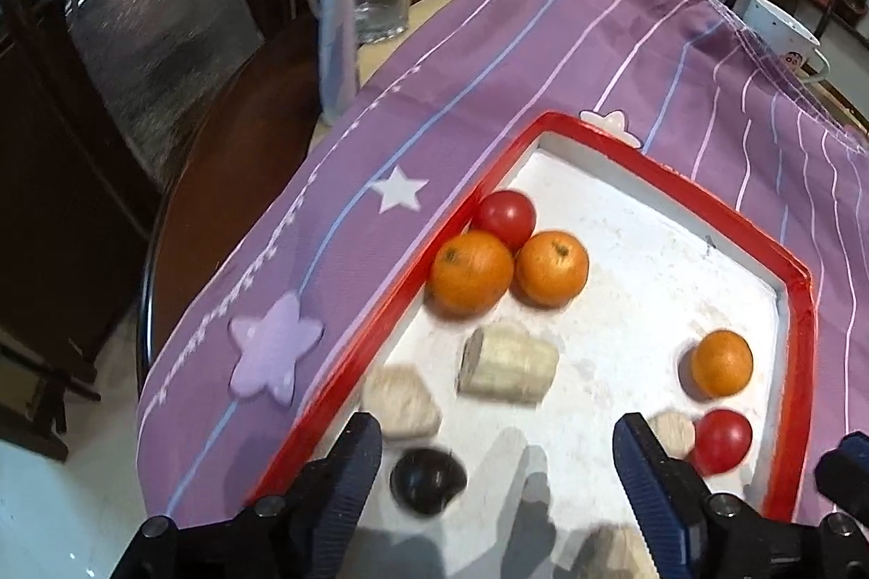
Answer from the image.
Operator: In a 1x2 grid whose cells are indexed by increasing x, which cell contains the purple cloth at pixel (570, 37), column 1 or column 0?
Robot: Column 1.
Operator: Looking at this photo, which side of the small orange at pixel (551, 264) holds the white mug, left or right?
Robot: Right.
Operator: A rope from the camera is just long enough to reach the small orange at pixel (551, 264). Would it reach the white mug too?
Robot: No.
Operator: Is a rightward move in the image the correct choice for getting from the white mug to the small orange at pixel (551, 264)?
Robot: No.
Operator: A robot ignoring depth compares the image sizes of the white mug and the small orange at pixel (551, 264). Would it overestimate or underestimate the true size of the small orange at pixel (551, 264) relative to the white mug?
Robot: Overestimate.
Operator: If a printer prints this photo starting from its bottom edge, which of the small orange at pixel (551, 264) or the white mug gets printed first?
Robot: The small orange.
